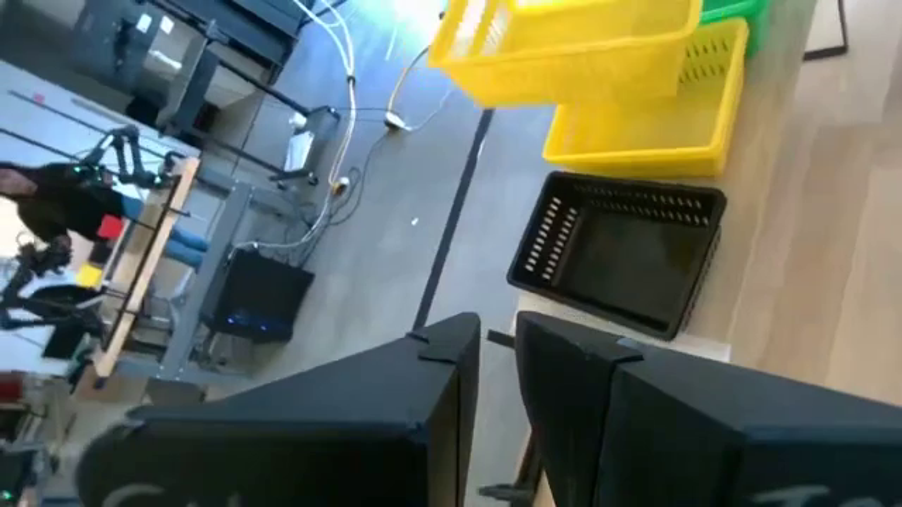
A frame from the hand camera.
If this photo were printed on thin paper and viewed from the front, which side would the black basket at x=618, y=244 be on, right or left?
Right
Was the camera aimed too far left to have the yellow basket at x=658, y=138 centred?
Yes
